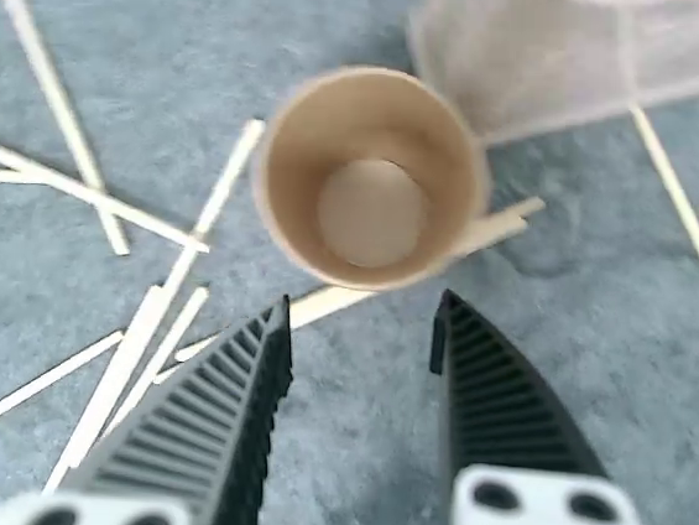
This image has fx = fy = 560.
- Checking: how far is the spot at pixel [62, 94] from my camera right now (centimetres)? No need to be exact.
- ~27 centimetres
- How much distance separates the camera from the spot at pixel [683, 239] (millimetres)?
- ~266 millimetres
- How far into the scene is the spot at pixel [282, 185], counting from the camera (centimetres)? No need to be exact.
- ~22 centimetres
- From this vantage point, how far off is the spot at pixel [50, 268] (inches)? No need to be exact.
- ~11 inches
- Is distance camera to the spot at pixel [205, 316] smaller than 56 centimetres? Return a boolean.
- True
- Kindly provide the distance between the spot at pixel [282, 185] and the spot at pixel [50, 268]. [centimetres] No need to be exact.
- ~14 centimetres
